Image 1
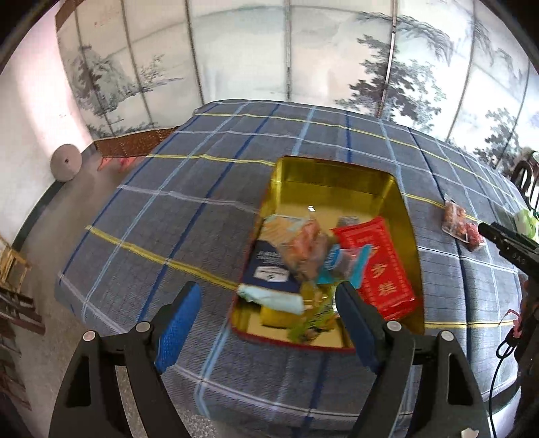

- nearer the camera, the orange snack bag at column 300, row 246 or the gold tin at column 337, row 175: the orange snack bag
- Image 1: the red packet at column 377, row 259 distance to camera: 17.3 cm
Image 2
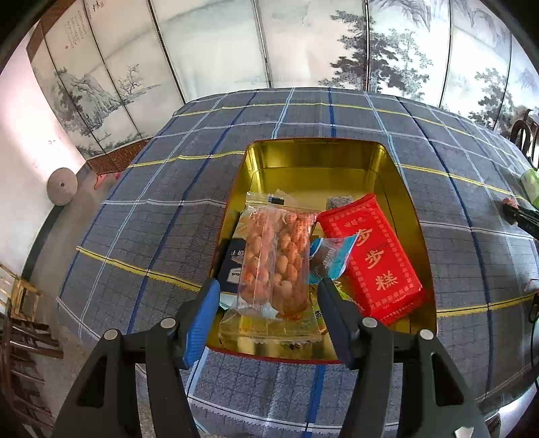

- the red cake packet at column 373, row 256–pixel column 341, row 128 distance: 29.1 cm
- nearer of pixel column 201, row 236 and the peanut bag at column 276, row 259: the peanut bag at column 276, row 259
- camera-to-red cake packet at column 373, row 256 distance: 13.8 cm
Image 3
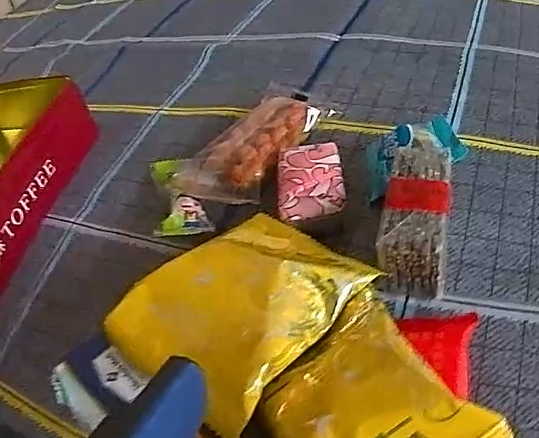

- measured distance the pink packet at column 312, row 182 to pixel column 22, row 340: 18.3 cm
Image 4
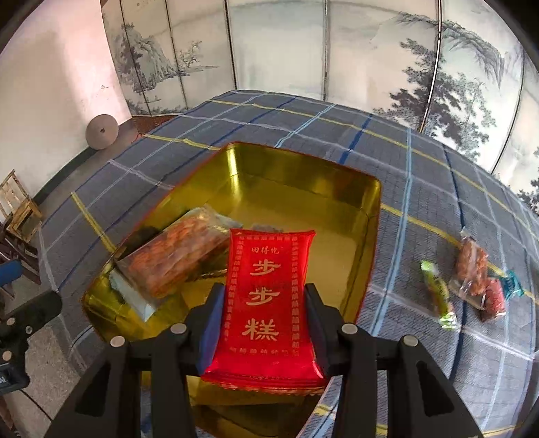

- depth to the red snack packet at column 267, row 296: 10.8 cm
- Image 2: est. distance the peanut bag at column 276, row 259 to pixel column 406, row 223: 14.2 cm
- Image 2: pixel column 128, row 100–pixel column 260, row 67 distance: 89.2 cm
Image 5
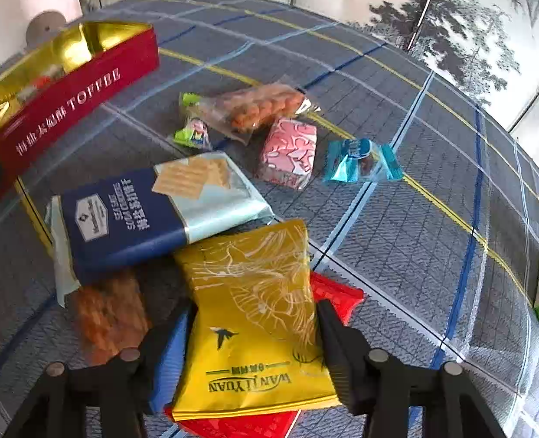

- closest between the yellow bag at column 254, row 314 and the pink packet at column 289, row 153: the yellow bag
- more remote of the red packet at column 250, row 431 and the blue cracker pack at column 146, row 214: the blue cracker pack
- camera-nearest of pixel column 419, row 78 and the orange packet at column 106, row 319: the orange packet at column 106, row 319
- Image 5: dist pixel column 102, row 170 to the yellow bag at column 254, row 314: 15.1 cm
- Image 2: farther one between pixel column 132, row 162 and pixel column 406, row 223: pixel column 132, row 162
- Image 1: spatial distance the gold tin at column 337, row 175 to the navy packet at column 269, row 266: 17.7 cm
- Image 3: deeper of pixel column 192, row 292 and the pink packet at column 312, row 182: the pink packet at column 312, row 182
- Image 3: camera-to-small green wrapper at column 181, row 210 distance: 25.0 cm
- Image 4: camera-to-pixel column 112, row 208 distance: 24.6 cm
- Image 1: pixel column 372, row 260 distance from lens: 17.4 cm
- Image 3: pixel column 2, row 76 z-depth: 50.3 cm
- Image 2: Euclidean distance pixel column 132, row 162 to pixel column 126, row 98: 106.8 cm
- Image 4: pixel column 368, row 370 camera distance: 4.9 cm
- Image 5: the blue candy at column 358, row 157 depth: 17.0 cm
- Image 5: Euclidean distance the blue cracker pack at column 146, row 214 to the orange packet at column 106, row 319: 5.6 cm
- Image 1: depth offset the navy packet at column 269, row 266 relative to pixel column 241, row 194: -11.2 cm
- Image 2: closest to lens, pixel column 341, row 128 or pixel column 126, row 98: pixel column 341, row 128
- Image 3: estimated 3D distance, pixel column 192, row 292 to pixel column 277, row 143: 11.4 cm
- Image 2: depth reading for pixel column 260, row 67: 80.6 cm
